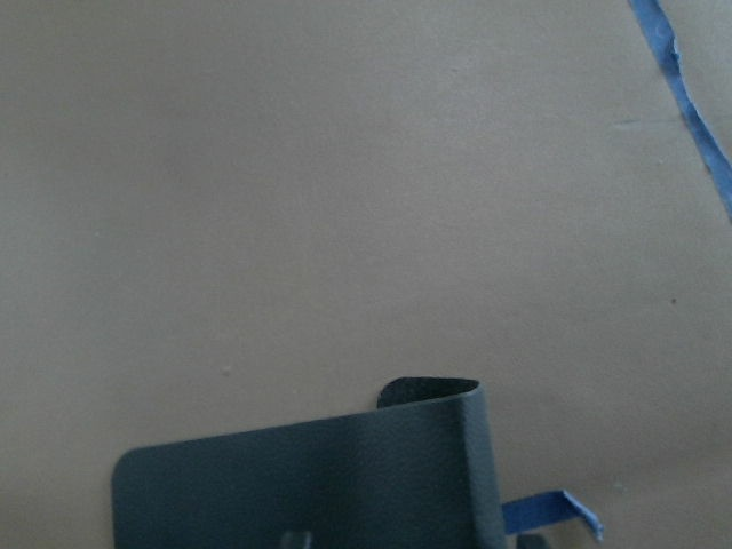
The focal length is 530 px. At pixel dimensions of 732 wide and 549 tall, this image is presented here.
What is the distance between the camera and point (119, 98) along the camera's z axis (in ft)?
0.776

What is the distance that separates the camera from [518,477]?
0.590 feet

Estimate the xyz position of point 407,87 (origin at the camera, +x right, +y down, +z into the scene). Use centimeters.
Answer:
(1.6, -7.5, 21.3)

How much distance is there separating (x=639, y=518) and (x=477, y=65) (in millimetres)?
173

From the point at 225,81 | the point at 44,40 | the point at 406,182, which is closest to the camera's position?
the point at 406,182

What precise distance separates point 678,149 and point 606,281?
5.6cm

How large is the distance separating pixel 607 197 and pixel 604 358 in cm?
5.8

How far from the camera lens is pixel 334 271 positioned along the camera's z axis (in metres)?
0.204

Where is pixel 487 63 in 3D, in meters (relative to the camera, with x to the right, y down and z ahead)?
(0.048, -0.083, 0.210)

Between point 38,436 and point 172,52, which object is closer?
point 38,436

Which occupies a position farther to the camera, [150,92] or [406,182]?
[150,92]

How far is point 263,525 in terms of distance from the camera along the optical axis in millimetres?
189

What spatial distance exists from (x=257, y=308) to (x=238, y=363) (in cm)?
2.2

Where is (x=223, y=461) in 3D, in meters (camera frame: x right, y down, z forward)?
(-0.053, 0.070, 0.196)

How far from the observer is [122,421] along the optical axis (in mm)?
208

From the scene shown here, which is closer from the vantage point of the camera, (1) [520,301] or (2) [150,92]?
(1) [520,301]

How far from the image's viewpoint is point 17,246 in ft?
0.758

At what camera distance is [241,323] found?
20.7cm

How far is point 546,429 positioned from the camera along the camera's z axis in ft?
0.594

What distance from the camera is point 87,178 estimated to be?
231 millimetres

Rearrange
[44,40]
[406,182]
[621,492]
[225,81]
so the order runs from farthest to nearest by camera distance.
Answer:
[44,40]
[225,81]
[406,182]
[621,492]

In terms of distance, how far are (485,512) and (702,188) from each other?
13.5cm

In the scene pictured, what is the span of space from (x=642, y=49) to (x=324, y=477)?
198 mm
